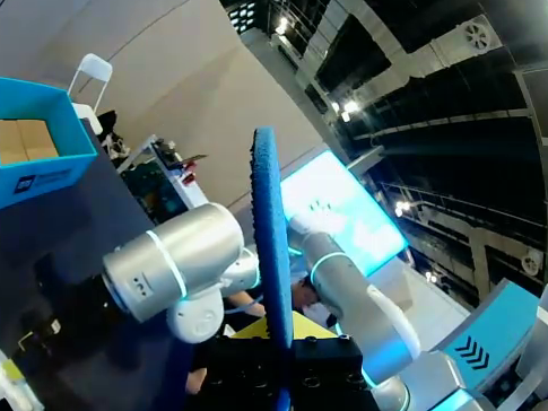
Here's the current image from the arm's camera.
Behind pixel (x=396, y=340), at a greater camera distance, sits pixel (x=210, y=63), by 1.98 metres.
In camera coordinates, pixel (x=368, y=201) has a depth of 1.71 metres.
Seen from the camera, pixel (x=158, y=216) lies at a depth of 1.71 metres.
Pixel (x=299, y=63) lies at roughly 5.95 metres from the camera.
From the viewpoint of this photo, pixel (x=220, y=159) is 2.27 metres away.
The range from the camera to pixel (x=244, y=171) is 2.27 metres.
